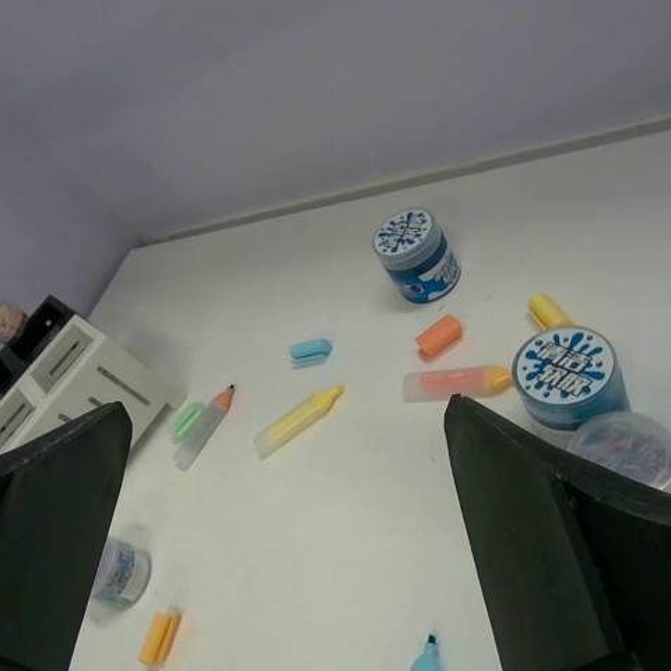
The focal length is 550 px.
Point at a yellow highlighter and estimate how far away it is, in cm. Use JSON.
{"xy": [313, 408], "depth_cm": 52.6}
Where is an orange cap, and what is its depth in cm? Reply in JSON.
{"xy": [445, 332], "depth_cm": 48.8}
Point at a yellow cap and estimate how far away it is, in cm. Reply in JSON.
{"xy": [544, 308], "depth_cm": 44.3}
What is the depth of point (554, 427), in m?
0.355
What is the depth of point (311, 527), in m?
0.461
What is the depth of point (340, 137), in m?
0.703
